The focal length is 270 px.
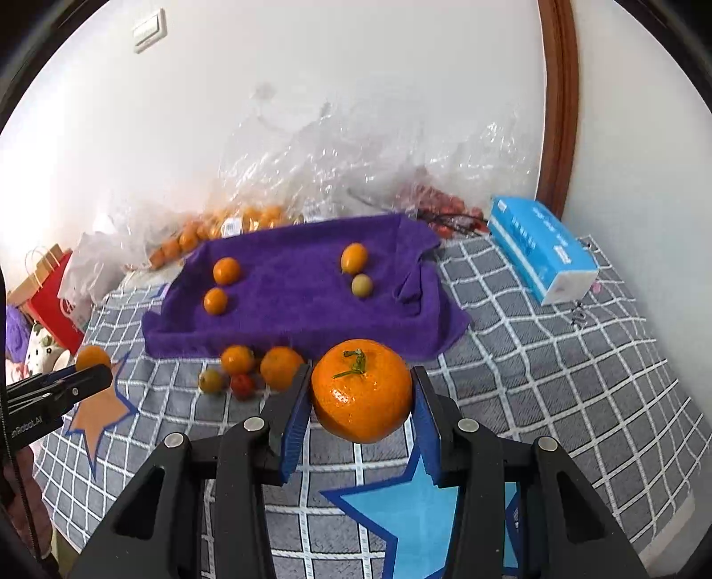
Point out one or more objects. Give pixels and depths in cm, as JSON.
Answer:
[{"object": "plastic bags", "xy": [338, 147], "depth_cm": 35.0}]

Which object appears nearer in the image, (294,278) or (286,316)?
(286,316)

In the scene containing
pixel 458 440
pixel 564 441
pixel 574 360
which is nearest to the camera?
pixel 458 440

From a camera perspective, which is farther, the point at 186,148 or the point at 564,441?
the point at 186,148

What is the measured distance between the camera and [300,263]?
0.375m

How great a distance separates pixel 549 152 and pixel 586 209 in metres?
0.142

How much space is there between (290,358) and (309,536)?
0.505 feet

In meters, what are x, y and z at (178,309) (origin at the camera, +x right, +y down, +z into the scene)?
(-0.244, 0.008, 0.309)

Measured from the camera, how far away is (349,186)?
37.5 centimetres

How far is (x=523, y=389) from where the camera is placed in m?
0.206

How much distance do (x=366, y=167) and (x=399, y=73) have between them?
0.224 m

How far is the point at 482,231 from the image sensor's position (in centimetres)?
39.3

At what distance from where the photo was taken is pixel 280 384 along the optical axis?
231 mm

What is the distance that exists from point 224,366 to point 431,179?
43.0 centimetres

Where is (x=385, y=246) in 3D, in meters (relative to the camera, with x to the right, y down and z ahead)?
(0.034, -0.079, 0.378)

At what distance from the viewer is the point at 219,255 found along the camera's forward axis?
39.6 cm

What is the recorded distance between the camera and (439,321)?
9.81 inches

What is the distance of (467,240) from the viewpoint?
0.360 meters
